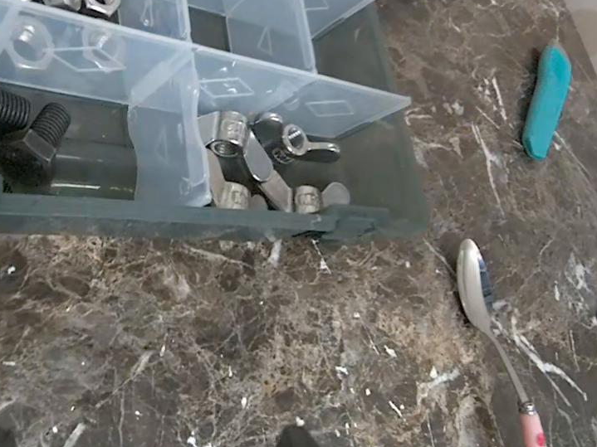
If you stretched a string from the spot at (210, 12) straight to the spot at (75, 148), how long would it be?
I get 0.127 m.

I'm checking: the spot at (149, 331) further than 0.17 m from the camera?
yes

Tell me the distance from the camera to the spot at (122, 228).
The camera is 0.237 m from the spot at (122, 228).

